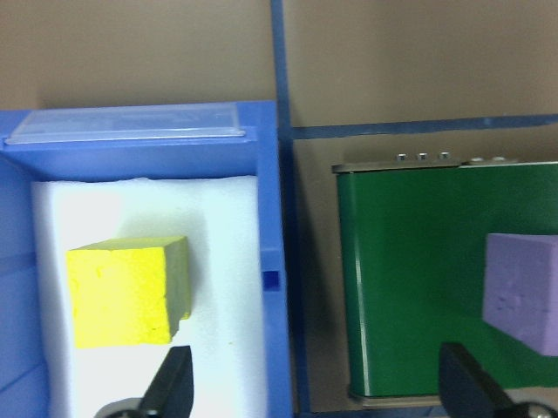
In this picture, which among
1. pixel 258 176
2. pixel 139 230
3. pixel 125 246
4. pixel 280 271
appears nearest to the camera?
pixel 280 271

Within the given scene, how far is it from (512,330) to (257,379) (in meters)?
0.177

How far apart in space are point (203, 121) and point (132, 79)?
0.334 feet

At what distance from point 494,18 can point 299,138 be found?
0.185 m

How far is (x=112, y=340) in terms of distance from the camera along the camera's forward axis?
0.792 ft

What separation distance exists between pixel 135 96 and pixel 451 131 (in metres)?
0.260

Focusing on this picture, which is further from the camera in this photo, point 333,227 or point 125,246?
point 333,227

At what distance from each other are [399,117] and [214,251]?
18.3 cm

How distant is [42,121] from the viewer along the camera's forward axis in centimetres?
27.8

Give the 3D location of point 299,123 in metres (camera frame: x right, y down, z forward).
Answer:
(0.014, -0.071, 0.330)

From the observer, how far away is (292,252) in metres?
0.333

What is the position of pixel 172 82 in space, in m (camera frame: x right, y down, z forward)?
(-0.090, -0.104, 0.330)

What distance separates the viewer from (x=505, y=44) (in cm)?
32.6

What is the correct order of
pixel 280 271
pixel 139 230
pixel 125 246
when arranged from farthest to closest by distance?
pixel 139 230 → pixel 125 246 → pixel 280 271

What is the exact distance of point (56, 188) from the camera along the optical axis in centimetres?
30.1

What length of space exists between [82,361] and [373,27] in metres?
0.346

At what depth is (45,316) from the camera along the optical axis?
302mm

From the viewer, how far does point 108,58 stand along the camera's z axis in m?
0.330

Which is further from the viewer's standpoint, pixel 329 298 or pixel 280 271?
pixel 329 298

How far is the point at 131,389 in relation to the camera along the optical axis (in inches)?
11.93

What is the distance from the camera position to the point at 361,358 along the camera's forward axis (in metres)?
0.265

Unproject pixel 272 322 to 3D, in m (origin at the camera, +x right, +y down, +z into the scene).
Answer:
(-0.005, 0.055, 0.197)

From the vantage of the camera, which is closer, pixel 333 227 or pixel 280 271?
pixel 280 271
